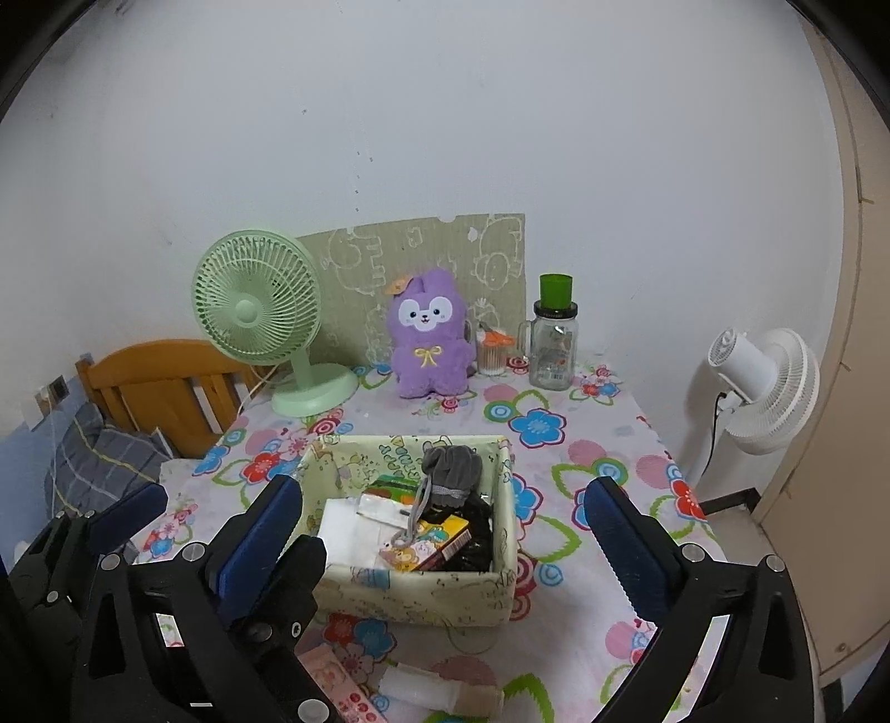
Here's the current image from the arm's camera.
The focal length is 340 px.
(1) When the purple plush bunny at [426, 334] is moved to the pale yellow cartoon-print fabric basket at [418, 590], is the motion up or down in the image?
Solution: Down.
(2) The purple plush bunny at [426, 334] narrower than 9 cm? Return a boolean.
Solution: False
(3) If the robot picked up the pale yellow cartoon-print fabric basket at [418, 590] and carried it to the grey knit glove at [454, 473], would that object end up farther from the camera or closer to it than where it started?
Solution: Farther.
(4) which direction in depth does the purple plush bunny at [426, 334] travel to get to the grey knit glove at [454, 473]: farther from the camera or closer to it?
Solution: Closer.
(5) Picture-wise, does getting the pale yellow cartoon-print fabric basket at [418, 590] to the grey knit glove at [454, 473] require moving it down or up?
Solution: Up.
